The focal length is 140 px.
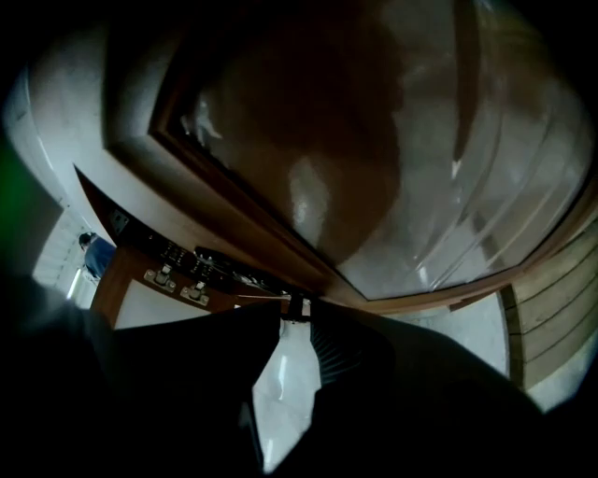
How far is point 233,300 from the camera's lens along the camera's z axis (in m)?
0.313

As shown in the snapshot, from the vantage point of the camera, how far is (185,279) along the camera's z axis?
23.7 centimetres

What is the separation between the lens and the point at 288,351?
550mm

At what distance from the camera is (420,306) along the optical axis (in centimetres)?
11.4

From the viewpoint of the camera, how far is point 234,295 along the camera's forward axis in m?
0.316

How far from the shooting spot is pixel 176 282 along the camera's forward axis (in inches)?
8.67

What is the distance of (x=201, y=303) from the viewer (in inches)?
9.81

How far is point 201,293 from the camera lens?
10.07 inches
